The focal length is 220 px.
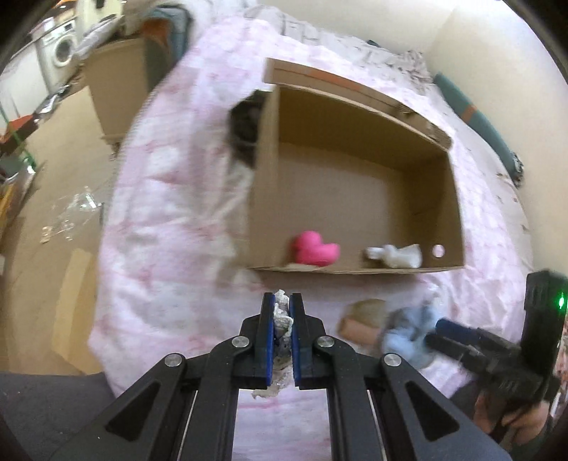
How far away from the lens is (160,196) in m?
0.240

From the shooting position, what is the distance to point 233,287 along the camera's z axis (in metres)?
0.223

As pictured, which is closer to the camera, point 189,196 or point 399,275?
point 189,196

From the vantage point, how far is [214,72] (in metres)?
0.332

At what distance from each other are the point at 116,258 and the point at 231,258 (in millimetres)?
150

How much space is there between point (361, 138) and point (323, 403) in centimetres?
33.3

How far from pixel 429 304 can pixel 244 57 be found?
2.073 feet

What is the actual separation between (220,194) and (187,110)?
165mm

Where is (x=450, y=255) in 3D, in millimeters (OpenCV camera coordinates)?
(252, 22, 256)

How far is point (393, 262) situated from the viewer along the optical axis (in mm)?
266

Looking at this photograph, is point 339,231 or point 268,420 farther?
point 339,231

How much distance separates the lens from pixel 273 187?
0.546ft

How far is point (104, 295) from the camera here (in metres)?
0.191

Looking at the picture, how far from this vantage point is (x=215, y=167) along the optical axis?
282mm

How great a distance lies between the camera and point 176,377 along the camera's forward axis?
0.055 metres

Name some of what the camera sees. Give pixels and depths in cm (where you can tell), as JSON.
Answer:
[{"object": "bed", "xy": [167, 213], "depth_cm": 23.6}, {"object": "white soft toy", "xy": [396, 255], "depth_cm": 26.5}, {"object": "cardboard box", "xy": [355, 271]}, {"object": "pink soft toy", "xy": [314, 248], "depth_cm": 23.8}]

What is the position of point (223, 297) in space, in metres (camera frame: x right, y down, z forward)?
(-0.060, 0.058, 0.216)

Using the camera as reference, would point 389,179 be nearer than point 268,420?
No
